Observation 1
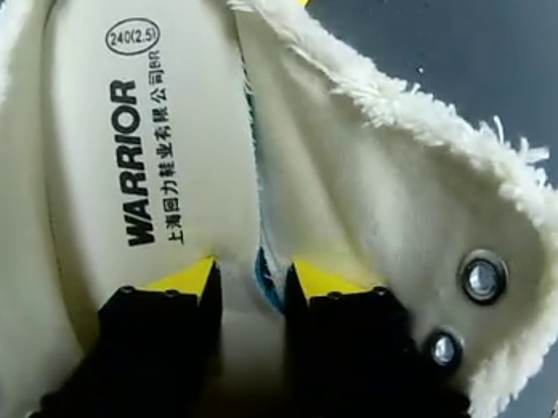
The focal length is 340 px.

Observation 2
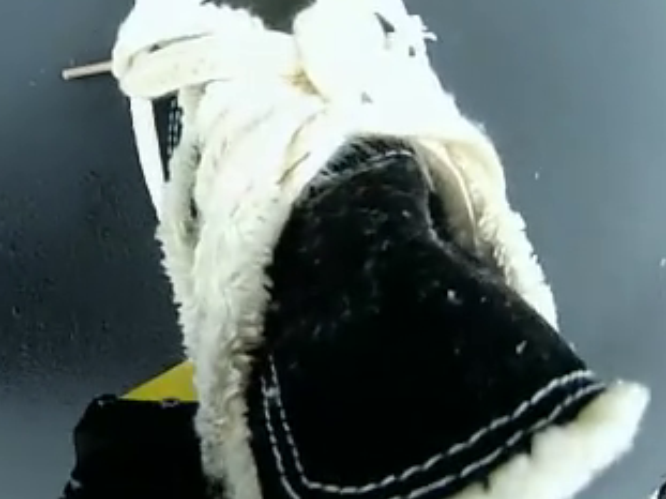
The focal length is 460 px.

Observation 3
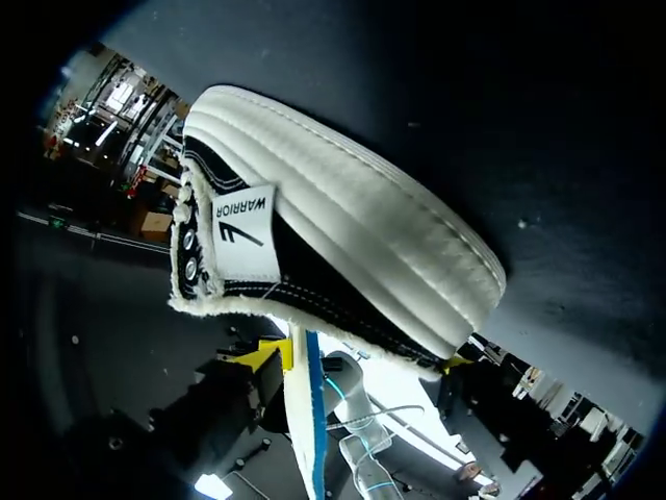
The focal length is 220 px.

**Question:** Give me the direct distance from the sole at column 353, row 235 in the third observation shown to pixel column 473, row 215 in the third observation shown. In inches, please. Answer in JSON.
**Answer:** {"answer_in": 1.3}

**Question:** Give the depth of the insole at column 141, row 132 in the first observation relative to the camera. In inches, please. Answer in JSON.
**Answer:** {"answer_in": 3.5}

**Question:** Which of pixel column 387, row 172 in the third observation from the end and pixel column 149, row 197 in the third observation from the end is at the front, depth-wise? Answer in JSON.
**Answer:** {"answer": "pixel column 387, row 172 in the third observation from the end"}

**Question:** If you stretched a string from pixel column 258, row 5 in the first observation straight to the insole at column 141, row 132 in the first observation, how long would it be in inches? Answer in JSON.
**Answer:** {"answer_in": 1.9}

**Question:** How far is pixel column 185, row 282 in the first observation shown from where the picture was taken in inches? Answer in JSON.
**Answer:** {"answer_in": 3.5}

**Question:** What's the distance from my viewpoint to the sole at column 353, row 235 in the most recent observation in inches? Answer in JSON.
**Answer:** {"answer_in": 2.4}

